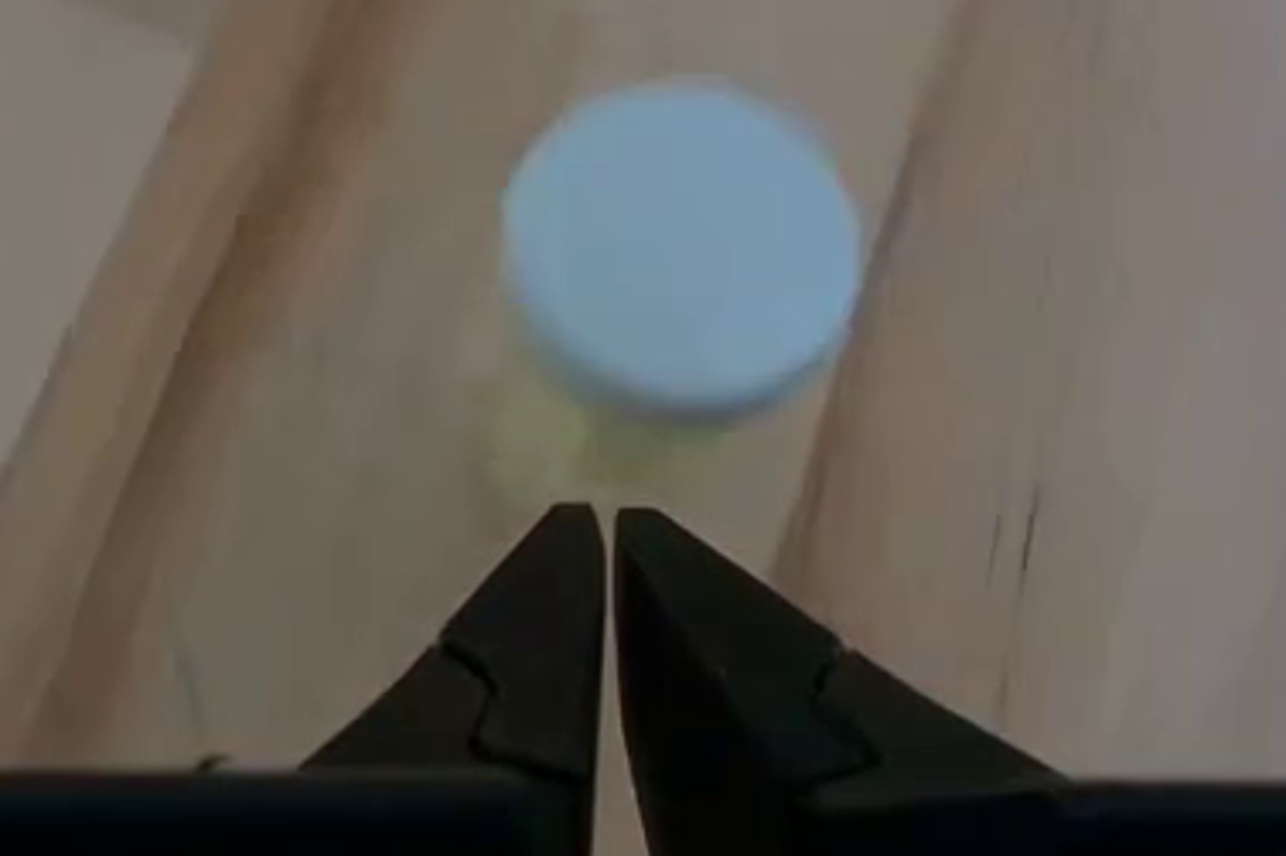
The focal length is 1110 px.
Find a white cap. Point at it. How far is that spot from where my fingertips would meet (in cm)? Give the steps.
Where the fingertips would meet: at (618, 570), depth ≈ 11.0 cm
White cap: at (680, 213), depth ≈ 8.5 cm
Ahead = object depth - fingertip depth = 8.5 - 11.0 = -2.5 cm
Right of the fingertips ≈ 0.3 cm
Down from the fingertips ≈ -3.2 cm
Straight-line distance = √(ahead² + right² + down²) = √((-2.5)² + 0.3² + (-3.2)²) = 4.1 cm
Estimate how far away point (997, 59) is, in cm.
16.2
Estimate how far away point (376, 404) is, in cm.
14.1
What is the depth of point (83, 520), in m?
0.13
